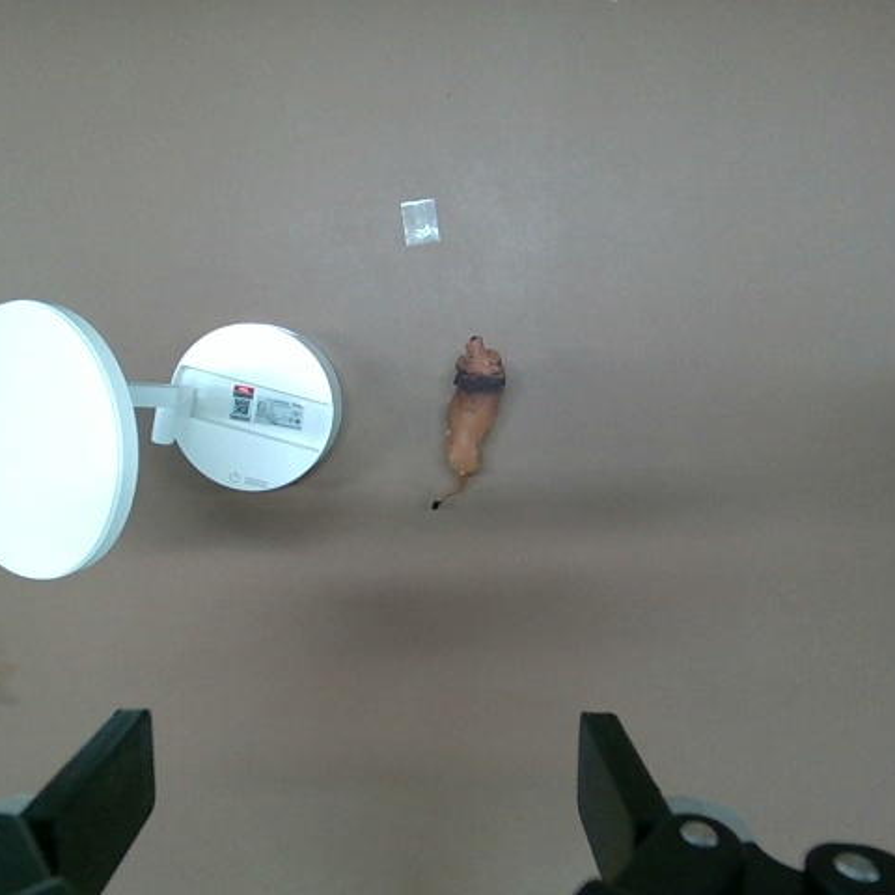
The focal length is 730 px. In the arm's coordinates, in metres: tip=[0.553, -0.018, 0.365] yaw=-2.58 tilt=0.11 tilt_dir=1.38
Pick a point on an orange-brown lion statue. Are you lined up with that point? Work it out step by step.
Orange-brown lion statue: at (468, 420)
Where the gripper would land: (439, 454)
Offset right in the picture ~ 0.021 m
Offset up in the picture ~ 0.030 m
Picture right, in the arm's axes = (cos(yaw), sin(yaw)) = (cos(-2.58), sin(-2.58)) = (-0.846, -0.533)
Picture up, in the arm's axes = (-sin(yaw), cos(yaw)) = (0.533, -0.846)
Move = offset right * picture right + offset up * picture up = 0.021 * (-0.846, -0.533) + 0.030 * (0.533, -0.846) = (-0.002, -0.037) m
Goal = tip + move = (0.553, -0.018) + (-0.002, -0.037) = (0.551, -0.055) m
Distance to move = sqrt((-0.002)**2 + (-0.037)**2) = 0.037 m
Lined up (within 0.02 m)? 0.037 >= 0.02, so no
